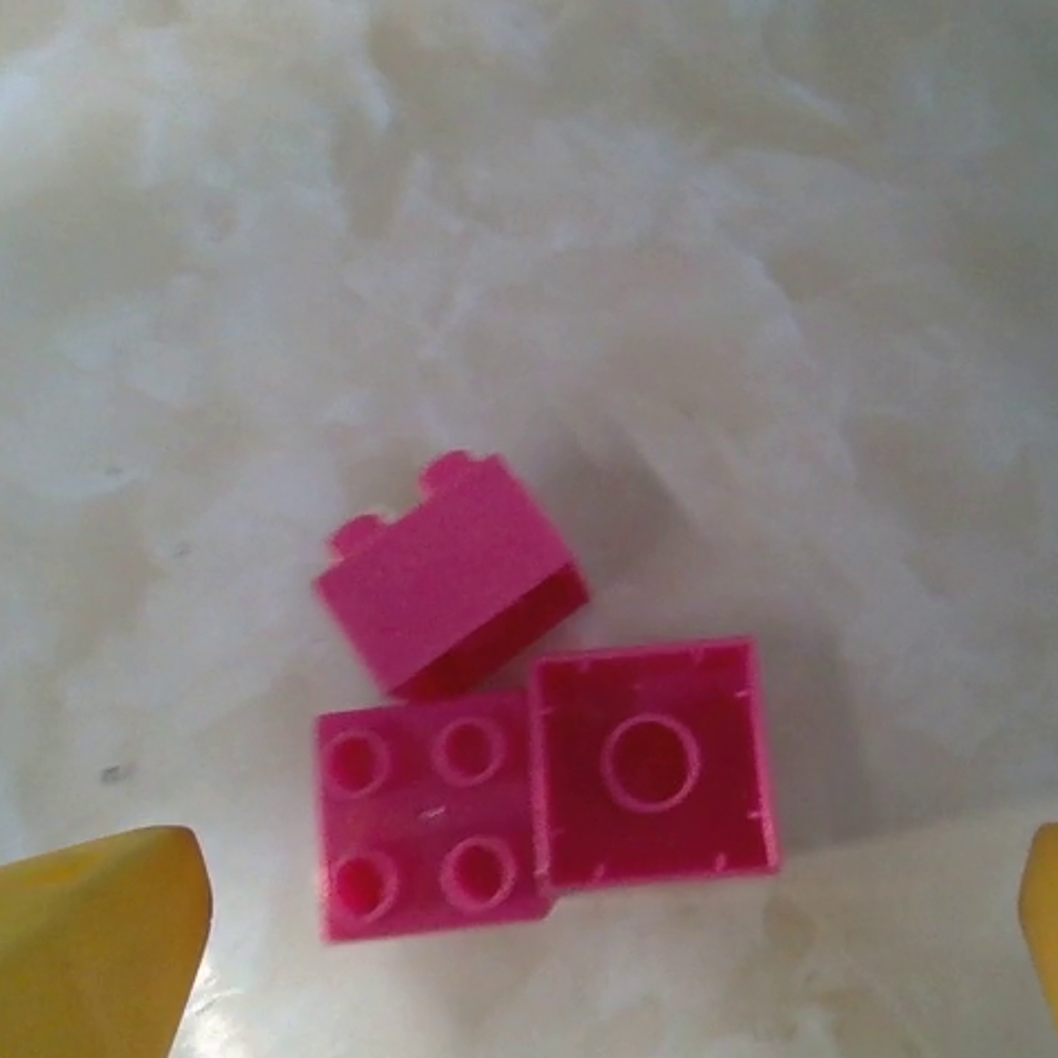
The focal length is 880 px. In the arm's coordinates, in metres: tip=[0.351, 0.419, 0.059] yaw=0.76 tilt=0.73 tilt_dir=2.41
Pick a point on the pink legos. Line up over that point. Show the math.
Pink legos: at (458, 799)
Going straight down, the gripper lands at: (629, 855)
Offset right in the image ≈ -0.024 m
Offset up in the image ≈ 0.007 m
Image right, in the arm's axes = (cos(yaw), sin(yaw)) = (cos(0.76), sin(0.76)) = (0.725, 0.689)
Image up, in the arm's axes = (-sin(yaw), cos(yaw)) = (-0.689, 0.725)
Move = offset right * image right + offset up * image up = -0.024 * (0.725, 0.689) + 0.007 * (-0.689, 0.725) = (-0.022, -0.011) m
Target = tip + move = (0.351, 0.419) + (-0.022, -0.011) = (0.329, 0.408) m
Length of the move = sqrt((-0.022)^2 + (-0.011)^2) = 0.025 m
Lined up already (within 0.02 m)? 0.025 >= 0.02, so no
